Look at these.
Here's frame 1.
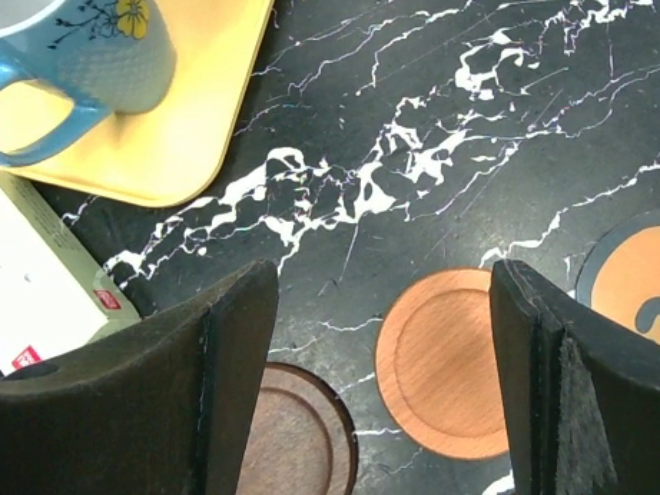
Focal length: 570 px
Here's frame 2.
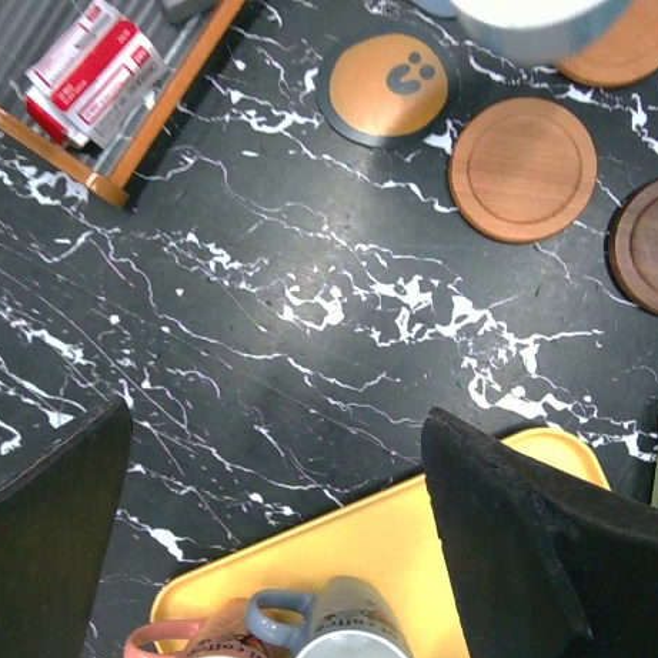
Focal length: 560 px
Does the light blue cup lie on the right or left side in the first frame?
left

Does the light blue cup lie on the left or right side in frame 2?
right

